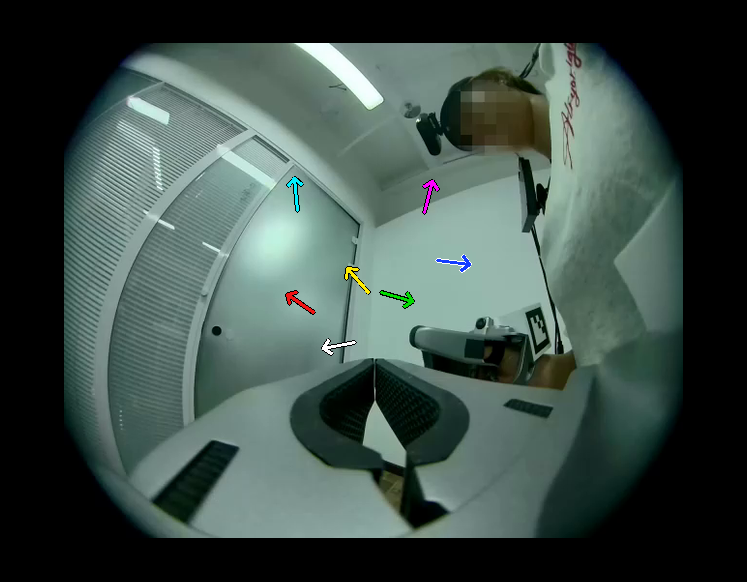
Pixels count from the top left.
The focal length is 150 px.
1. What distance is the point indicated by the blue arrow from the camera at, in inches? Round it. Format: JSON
{"value_in": 37}
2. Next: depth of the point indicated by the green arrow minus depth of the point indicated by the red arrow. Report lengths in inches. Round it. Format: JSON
{"value_in": 14}
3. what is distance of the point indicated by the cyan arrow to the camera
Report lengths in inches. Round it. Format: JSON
{"value_in": 35}
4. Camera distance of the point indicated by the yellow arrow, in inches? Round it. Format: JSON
{"value_in": 49}
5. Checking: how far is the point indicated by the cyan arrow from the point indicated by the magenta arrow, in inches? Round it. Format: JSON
{"value_in": 76}
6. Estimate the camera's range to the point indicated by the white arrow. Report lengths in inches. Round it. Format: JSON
{"value_in": 35}
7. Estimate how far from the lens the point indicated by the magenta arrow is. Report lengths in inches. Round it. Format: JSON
{"value_in": 72}
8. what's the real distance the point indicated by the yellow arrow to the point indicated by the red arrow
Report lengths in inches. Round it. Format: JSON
{"value_in": 23}
